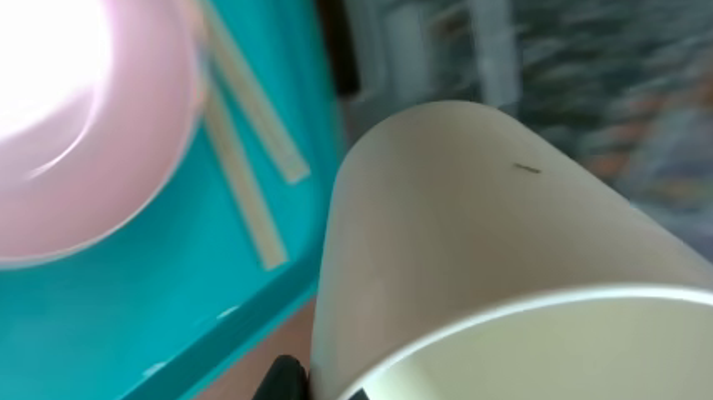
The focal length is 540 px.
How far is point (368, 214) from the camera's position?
11.1 centimetres

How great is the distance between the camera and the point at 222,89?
24.8cm

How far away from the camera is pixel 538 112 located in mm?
467

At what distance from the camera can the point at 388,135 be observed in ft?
0.451

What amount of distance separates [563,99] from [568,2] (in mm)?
81

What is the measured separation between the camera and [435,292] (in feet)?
0.263

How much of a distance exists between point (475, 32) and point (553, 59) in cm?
23.9

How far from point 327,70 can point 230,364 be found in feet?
0.527

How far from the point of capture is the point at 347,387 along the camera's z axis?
0.074 meters

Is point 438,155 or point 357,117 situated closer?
point 438,155

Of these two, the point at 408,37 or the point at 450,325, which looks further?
the point at 408,37

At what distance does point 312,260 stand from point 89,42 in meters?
0.174

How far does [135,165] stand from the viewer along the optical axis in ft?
0.624

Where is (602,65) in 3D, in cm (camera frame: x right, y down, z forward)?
(22.8, -12.6, 52.2)

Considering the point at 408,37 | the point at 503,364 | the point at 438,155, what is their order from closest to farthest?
1. the point at 438,155
2. the point at 503,364
3. the point at 408,37

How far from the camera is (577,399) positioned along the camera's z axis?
0.428 feet

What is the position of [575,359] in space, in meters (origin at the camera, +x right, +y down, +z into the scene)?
(0.052, 0.038, 0.133)

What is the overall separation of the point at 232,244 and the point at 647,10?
1.623ft

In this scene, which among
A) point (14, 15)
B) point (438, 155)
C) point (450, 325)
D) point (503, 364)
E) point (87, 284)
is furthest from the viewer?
point (87, 284)

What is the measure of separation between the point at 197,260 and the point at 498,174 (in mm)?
190

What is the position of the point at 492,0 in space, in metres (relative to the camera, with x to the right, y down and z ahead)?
(0.059, -0.087, 0.239)

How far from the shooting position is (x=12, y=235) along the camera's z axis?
0.530 ft

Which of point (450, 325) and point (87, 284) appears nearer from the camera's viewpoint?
point (450, 325)
